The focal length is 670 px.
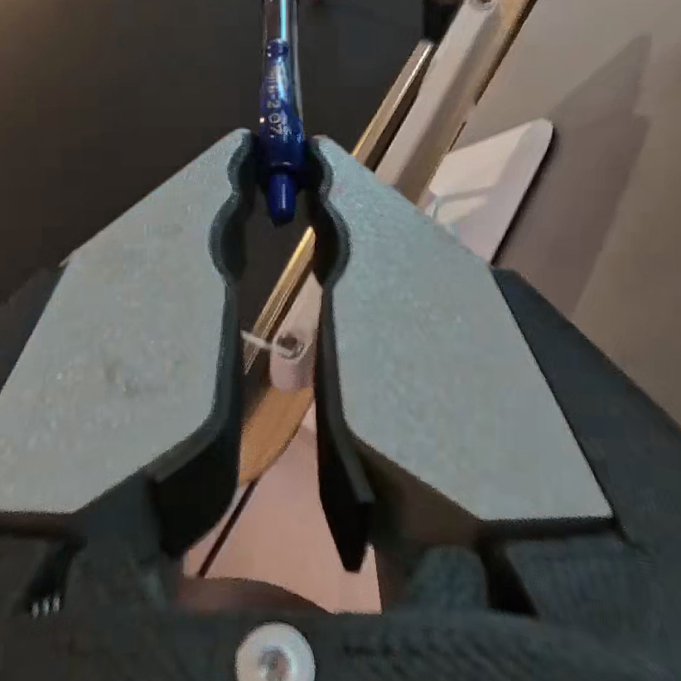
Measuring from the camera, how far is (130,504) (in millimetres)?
69

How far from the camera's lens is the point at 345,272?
9.5cm

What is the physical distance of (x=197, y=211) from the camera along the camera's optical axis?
10.2 centimetres

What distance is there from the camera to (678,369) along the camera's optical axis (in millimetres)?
233

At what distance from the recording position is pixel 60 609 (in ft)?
0.21

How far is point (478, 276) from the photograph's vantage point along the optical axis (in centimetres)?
9.6

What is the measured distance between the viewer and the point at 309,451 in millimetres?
456

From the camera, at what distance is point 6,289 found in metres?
0.31

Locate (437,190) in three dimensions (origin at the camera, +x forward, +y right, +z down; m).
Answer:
(0.480, 0.068, -0.113)

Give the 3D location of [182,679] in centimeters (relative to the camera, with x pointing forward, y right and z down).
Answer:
(5.5, -1.2, 2.4)

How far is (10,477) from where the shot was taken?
0.07 meters
